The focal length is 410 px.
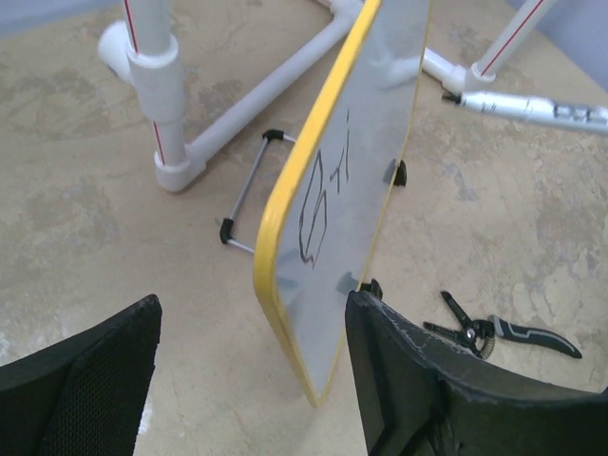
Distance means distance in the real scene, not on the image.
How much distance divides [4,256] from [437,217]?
44.7cm

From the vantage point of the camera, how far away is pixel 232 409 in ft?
1.13

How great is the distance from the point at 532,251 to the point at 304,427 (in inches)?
13.18

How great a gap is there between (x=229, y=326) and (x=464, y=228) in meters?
0.29

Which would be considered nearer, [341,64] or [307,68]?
[341,64]

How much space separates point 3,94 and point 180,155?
0.23 metres

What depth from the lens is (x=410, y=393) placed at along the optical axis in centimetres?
8.0

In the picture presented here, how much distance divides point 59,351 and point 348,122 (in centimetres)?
13.4

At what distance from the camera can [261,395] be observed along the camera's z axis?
356 millimetres

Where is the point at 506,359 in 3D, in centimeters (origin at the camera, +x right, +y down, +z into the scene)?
(20.7, 13.5, 42.5)

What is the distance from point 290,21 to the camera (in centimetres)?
56.6

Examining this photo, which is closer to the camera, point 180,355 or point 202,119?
point 180,355

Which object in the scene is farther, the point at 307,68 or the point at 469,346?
the point at 307,68

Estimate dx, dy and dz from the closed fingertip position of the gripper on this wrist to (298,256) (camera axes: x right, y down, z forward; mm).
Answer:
(14, -15, 3)

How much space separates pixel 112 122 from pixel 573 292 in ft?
1.82

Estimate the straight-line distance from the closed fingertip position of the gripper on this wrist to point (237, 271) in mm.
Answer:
257

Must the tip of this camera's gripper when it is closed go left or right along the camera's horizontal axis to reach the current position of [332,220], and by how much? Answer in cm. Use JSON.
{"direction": "right", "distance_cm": 2.9}

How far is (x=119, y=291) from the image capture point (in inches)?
14.35

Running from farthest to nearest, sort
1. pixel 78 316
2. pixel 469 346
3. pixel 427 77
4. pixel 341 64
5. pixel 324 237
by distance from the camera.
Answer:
pixel 427 77, pixel 469 346, pixel 78 316, pixel 324 237, pixel 341 64

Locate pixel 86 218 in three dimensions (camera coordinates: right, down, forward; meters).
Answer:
(-0.212, -0.009, 0.385)

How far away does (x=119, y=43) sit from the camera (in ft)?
0.86

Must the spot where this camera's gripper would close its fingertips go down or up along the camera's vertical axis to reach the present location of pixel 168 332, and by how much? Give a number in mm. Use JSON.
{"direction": "down", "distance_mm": 68}

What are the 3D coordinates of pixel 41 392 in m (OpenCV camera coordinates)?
(-0.043, 0.027, 0.064)

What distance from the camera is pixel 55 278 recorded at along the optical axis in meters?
0.36

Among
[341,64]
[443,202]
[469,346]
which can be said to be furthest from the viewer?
[443,202]

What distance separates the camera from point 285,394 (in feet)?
1.19

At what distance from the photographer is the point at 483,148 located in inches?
21.42
